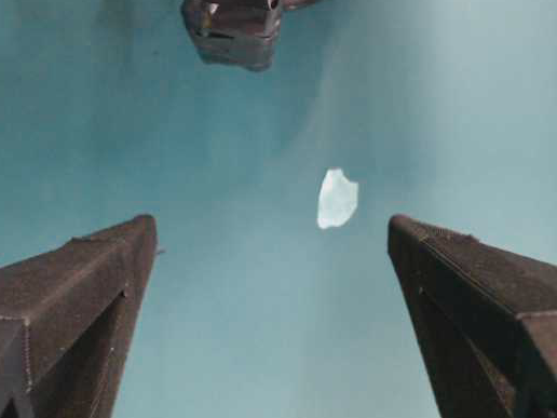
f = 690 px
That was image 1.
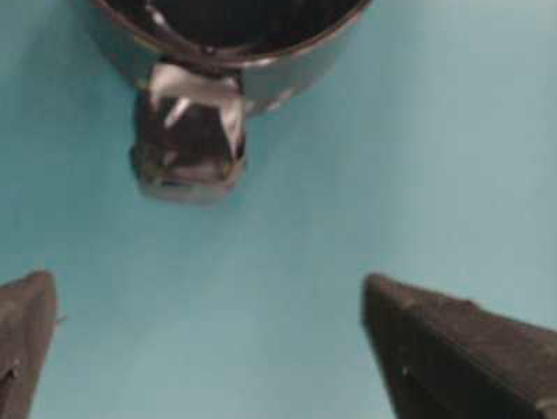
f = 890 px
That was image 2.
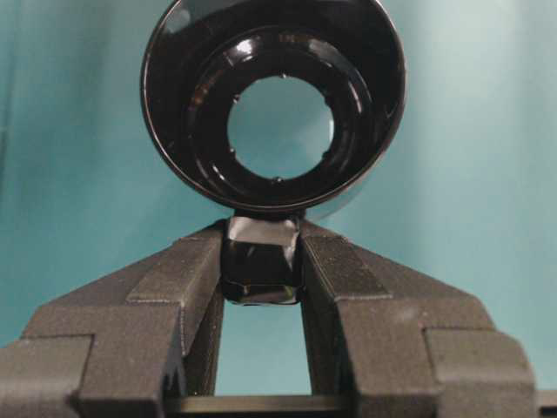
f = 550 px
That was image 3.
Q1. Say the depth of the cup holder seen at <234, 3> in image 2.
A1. Around 9.2 inches

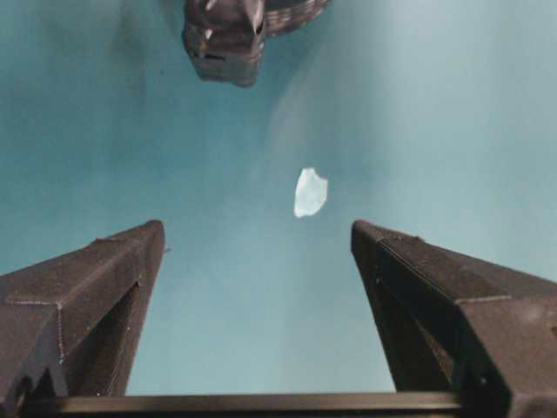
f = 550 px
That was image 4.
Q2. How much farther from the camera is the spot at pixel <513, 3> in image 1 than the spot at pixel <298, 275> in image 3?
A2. 3.3 inches

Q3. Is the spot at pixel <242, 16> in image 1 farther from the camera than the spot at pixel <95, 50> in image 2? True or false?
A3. False

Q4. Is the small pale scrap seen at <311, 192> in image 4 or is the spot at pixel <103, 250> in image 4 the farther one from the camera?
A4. The small pale scrap seen at <311, 192> in image 4

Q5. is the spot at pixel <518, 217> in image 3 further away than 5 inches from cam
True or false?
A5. True

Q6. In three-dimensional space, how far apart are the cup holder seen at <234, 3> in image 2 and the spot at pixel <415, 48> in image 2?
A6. Around 2.0 inches

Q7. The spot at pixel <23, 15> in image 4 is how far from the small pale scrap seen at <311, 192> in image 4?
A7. Around 5.1 inches

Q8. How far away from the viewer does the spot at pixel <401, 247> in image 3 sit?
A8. Around 8.9 inches

